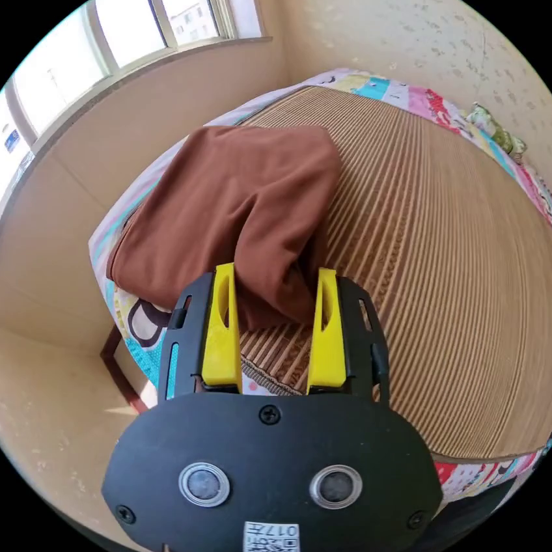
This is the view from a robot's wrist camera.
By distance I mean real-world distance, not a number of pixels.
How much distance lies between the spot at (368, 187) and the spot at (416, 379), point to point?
340 millimeters
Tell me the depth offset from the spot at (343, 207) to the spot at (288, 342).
-75 millimeters
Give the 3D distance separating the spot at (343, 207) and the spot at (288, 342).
237 millimeters
